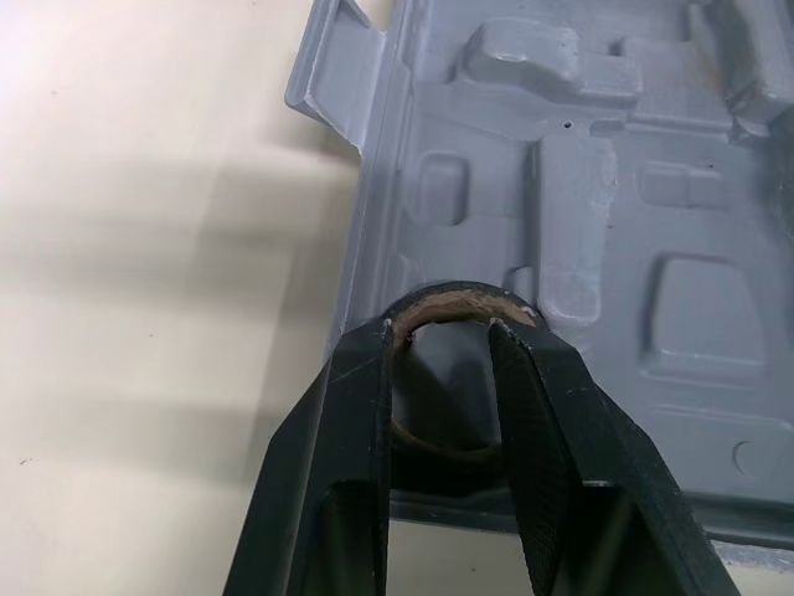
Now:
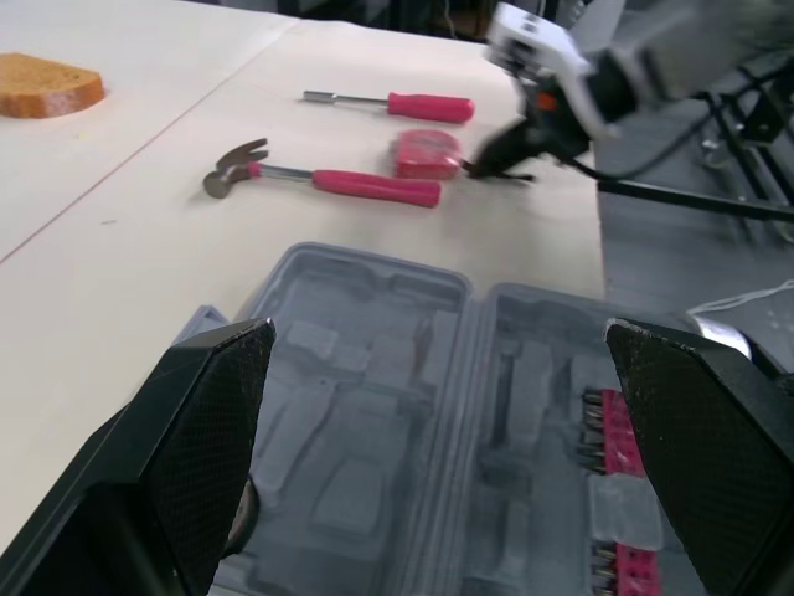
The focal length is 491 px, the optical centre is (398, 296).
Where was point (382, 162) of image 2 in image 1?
out of view
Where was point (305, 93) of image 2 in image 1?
out of view
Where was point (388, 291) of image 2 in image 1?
out of view
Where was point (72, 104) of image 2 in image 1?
out of view
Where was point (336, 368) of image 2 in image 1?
[589, 95]
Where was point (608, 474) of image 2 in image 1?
out of view
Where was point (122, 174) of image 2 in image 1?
out of view
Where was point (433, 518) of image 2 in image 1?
out of view
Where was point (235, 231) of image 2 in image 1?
out of view
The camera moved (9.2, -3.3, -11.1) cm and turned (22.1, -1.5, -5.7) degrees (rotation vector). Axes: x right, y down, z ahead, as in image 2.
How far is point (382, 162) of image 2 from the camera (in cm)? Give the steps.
Match in image 1: out of view, so can't triangulate
Estimated depth ≈ 42.2 cm
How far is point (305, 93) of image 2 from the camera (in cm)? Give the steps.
Match in image 1: out of view, so can't triangulate
Estimated depth ≈ 49.5 cm
